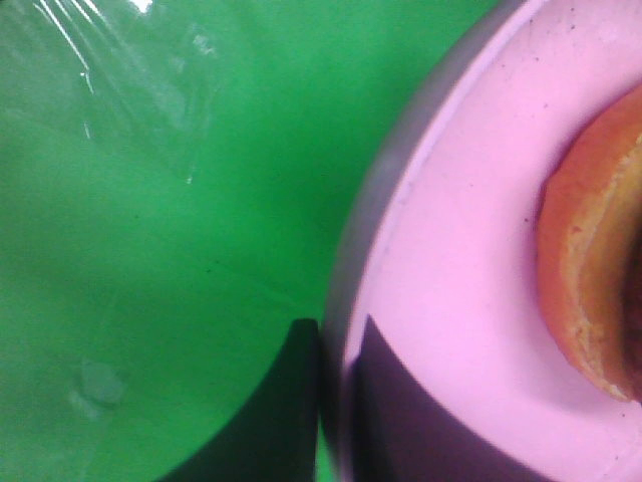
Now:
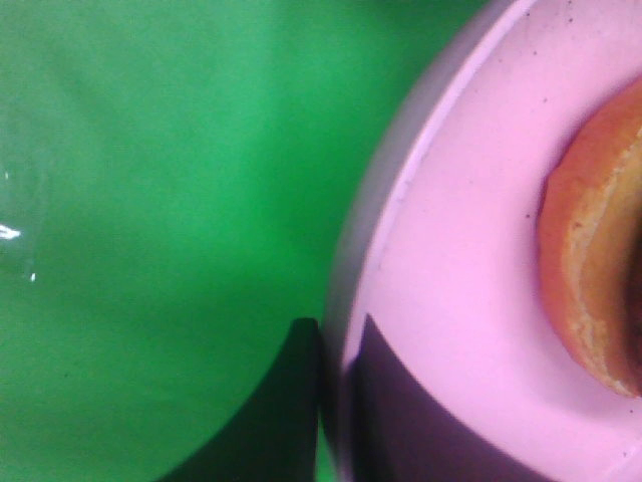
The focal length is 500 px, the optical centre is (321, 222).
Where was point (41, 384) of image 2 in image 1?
[184, 276]
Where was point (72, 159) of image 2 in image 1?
[234, 82]
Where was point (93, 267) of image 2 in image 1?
[236, 179]
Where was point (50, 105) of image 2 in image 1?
[224, 33]
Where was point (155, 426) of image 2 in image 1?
[263, 323]
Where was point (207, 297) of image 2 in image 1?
[315, 215]
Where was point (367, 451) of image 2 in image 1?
on the gripper
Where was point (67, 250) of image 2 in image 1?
[219, 162]
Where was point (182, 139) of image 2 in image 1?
[316, 73]
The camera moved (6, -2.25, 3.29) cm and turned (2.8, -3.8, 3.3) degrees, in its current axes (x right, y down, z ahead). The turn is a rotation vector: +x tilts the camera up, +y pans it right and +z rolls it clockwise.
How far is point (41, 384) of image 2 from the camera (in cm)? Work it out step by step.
In image 1: (184, 276)
Lens distortion: small
Corrected for the turn = (184, 276) rotated by (-2.8, 3.8, -3.3) degrees = (222, 307)
Parallax in x = 222 - 41 = 181 px
Pixels from centre = 222 - 321 = -99 px
Depth = (focal length × move right - pixels from centre × move ahead) / parallax = (500 × 6 - (-99) × 3.29) / 181 = (3000 - (-325.71)) / 181 = 3325.71 / 181 = 18.4 cm
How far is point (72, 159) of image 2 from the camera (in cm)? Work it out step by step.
In image 1: (234, 82)
Lens distortion: small
Corrected for the turn = (234, 82) rotated by (-2.8, 3.8, -3.3) degrees = (262, 113)
Parallax in x = 262 - 72 = 190 px
Pixels from centre = 262 - 321 = -59 px
Depth = (focal length × move right - pixels from centre × move ahead) / parallax = (500 × 6 - (-59) × 3.29) / 190 = (3000 - (-194.11)) / 190 = 3194.11 / 190 = 16.8 cm
